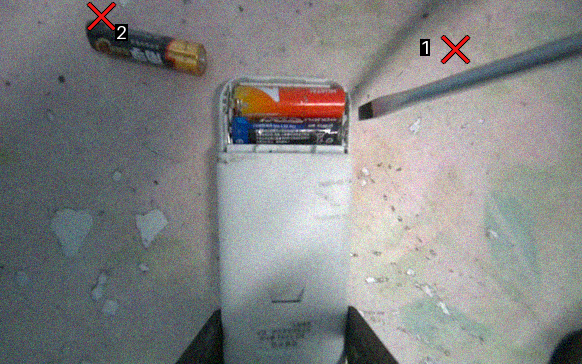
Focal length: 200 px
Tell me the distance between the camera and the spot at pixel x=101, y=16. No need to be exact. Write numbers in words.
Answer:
three inches
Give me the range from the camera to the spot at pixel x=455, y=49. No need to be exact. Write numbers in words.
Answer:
four inches
